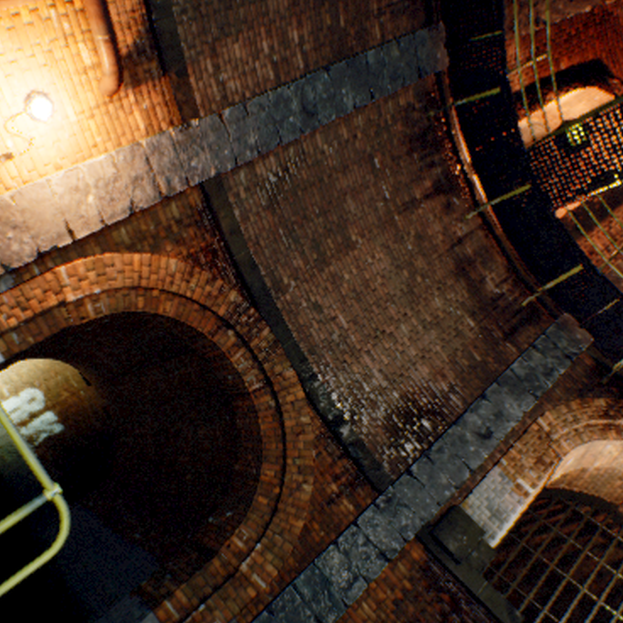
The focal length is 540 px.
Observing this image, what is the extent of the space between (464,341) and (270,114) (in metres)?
4.77

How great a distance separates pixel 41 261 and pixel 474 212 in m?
7.36

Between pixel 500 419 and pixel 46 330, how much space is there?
660 centimetres

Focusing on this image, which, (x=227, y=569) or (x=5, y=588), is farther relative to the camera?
(x=227, y=569)

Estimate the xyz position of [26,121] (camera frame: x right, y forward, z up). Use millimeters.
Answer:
(-2856, 5357, 1878)

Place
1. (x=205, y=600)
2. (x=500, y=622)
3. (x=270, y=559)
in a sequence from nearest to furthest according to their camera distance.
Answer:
1. (x=205, y=600)
2. (x=270, y=559)
3. (x=500, y=622)

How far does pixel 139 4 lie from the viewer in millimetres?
5876

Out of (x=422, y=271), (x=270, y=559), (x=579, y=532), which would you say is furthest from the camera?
(x=579, y=532)

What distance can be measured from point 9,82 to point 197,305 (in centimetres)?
308

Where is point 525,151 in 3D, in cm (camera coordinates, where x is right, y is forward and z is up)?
(341, 930, 252)

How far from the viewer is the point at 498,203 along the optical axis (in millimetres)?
10112

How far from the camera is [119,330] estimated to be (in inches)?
424

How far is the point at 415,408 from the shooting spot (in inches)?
327

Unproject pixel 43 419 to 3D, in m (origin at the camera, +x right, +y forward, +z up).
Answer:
(-9.86, 18.86, -3.98)

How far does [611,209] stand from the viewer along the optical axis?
453 inches

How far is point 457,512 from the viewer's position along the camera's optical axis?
7432mm

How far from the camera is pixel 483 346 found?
9.35 meters

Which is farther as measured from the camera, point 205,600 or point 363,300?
point 363,300

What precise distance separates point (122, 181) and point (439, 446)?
556 centimetres

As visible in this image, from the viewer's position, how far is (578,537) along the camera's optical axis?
484 inches

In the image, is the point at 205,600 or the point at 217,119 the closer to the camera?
the point at 205,600

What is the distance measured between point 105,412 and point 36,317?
13.1 meters

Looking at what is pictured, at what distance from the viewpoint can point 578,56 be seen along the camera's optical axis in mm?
11251
